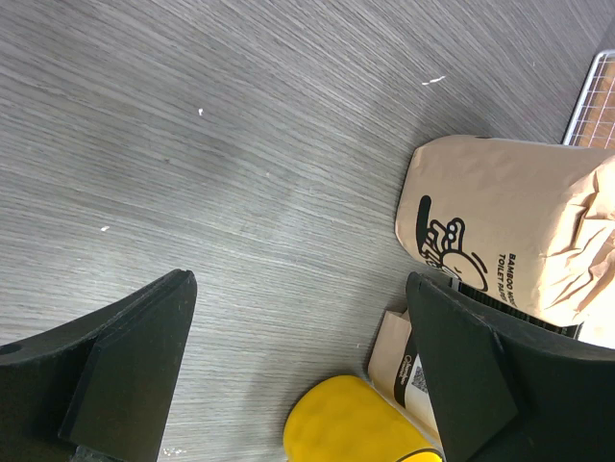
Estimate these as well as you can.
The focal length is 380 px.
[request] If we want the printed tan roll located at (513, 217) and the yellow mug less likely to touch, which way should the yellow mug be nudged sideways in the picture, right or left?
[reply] left
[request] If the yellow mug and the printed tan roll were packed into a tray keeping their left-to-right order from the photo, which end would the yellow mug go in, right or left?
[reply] left
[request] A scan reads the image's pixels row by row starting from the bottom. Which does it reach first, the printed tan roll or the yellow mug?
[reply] the yellow mug
